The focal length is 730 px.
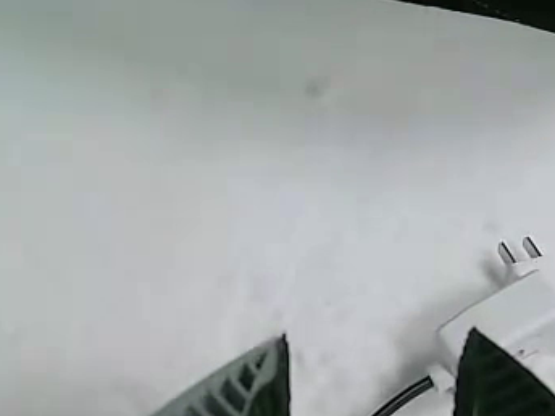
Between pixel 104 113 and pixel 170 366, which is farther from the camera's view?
pixel 104 113

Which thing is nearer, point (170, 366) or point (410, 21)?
point (170, 366)

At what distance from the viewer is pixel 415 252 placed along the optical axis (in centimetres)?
27.5

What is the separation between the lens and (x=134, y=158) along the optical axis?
0.303 metres

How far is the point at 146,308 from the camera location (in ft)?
0.842

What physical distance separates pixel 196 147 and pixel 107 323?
0.292 feet

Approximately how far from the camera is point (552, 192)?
11.68 inches

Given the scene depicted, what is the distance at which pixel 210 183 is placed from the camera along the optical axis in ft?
0.972

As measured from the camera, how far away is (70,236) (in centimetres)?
27.6

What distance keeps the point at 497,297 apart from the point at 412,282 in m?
0.040

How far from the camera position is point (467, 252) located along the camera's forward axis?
0.905ft

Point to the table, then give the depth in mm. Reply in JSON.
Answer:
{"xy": [57, 152], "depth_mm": 305}

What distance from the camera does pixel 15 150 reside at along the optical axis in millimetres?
305

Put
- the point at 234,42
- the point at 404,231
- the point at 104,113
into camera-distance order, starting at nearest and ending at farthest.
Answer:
the point at 404,231, the point at 104,113, the point at 234,42

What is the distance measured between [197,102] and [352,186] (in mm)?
82

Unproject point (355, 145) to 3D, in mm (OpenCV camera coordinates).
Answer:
(33, -27, 312)

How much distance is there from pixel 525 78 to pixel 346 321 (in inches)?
6.45

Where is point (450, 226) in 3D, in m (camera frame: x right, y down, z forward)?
(0.068, 0.007, 0.284)
